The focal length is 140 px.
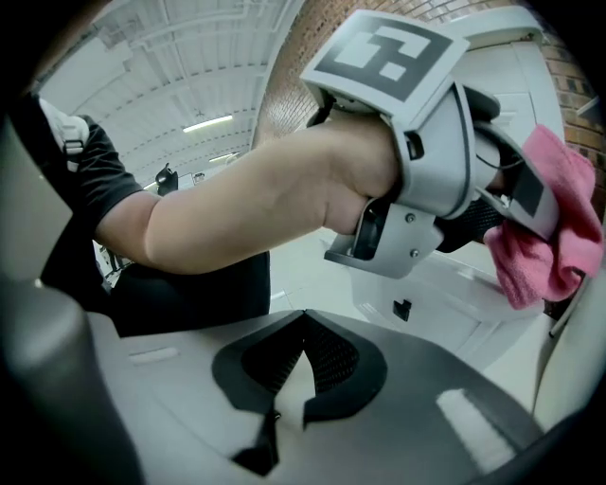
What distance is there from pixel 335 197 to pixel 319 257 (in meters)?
0.971

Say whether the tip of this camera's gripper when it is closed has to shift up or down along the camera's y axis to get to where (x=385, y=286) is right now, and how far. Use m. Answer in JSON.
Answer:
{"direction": "down", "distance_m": 0.025}

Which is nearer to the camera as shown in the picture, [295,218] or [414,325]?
[295,218]

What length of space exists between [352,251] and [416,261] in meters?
0.050

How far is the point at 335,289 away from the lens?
0.706 metres

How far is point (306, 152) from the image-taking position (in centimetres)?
8.0

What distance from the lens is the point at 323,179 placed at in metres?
0.087

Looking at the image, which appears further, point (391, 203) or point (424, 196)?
point (391, 203)

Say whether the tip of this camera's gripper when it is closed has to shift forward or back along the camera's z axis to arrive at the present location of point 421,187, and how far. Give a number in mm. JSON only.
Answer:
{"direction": "back", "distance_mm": 48}

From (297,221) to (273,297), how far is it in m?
0.758

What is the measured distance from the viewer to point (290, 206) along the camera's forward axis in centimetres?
9.5

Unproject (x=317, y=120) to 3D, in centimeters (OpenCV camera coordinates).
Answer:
(1.2, -10.6, 10.3)

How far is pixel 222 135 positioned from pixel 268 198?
615.3cm

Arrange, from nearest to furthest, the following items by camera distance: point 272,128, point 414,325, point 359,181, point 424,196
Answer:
point 424,196 → point 359,181 → point 414,325 → point 272,128

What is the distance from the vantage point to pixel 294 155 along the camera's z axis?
8.2 centimetres

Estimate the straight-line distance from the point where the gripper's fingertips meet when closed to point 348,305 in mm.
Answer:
574

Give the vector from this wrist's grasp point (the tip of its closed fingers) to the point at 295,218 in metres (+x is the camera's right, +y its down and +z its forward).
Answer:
(0.001, -0.069, -0.007)

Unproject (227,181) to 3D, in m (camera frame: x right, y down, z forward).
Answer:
(-0.055, -0.043, 0.092)

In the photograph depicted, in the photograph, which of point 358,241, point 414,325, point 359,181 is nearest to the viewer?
point 359,181

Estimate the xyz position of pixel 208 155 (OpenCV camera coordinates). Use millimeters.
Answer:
(-4122, -3694, 4974)

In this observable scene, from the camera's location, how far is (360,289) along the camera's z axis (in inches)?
11.60

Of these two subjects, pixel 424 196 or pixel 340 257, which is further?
pixel 340 257

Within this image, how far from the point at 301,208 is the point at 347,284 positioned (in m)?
0.700

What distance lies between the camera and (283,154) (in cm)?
8.3

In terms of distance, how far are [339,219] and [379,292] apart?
21.1cm

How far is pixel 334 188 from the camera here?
0.297ft

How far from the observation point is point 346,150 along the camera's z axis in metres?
0.075
